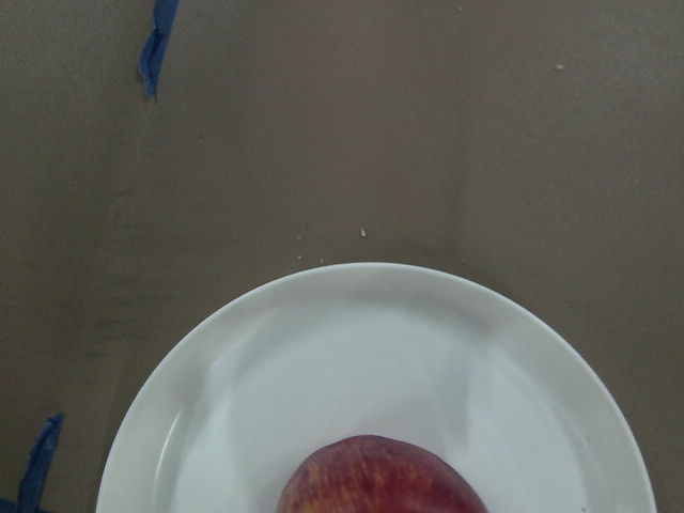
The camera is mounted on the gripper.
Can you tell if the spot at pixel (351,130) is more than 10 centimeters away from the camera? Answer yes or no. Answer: Yes
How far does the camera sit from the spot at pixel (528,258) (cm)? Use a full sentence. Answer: The spot at pixel (528,258) has a depth from the camera of 18.8 centimeters.
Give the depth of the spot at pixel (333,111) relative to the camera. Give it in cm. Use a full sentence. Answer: Along the camera's viewing axis, the spot at pixel (333,111) is 19.6 centimeters out.
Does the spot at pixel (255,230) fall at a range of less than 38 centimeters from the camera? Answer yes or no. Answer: Yes
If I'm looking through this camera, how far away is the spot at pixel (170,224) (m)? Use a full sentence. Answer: The spot at pixel (170,224) sits 0.195 meters from the camera.
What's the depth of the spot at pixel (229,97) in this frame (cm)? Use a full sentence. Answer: Measured from the camera, the spot at pixel (229,97) is 19.9 centimeters away.
